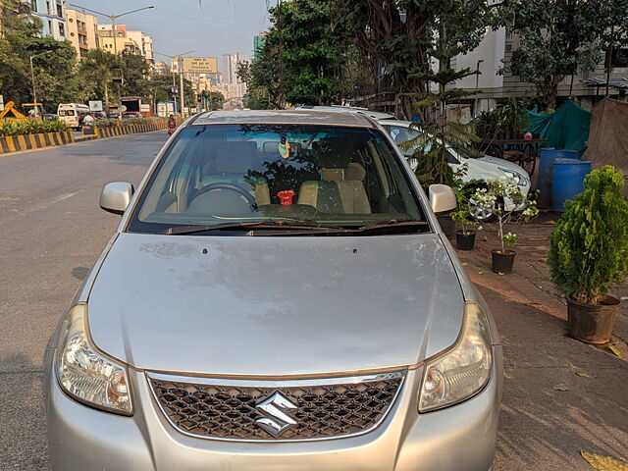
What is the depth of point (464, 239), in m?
7.11
